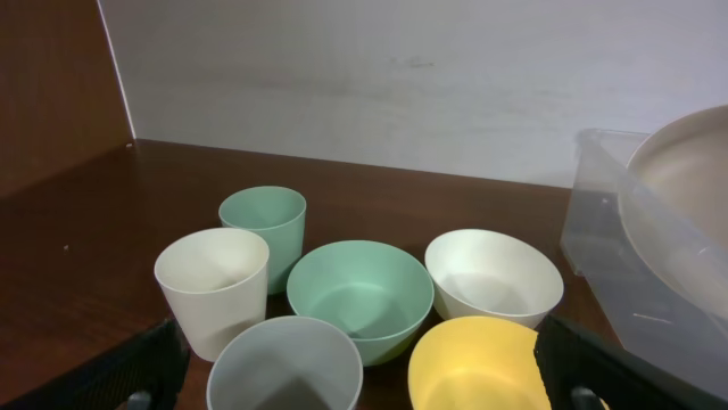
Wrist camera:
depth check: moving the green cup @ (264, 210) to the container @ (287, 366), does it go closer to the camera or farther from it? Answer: closer
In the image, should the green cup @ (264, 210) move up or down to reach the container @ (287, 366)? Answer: down
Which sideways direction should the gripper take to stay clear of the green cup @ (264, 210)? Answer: right
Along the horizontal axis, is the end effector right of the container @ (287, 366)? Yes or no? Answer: yes
